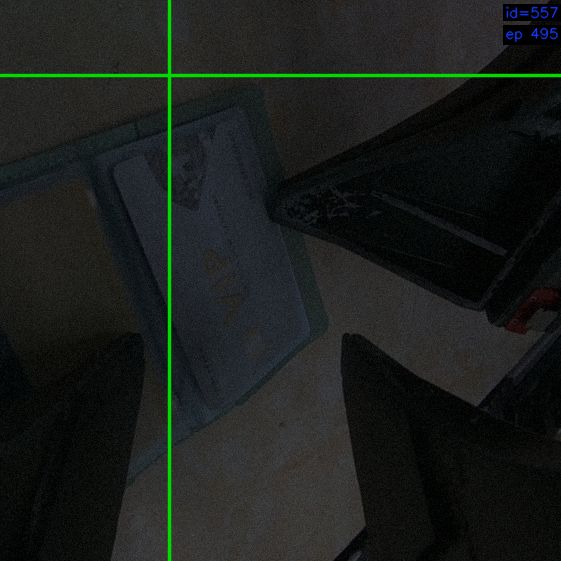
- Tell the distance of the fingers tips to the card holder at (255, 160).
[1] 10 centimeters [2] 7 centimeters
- 2
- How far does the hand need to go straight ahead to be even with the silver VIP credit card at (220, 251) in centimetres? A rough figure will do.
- 4 centimeters
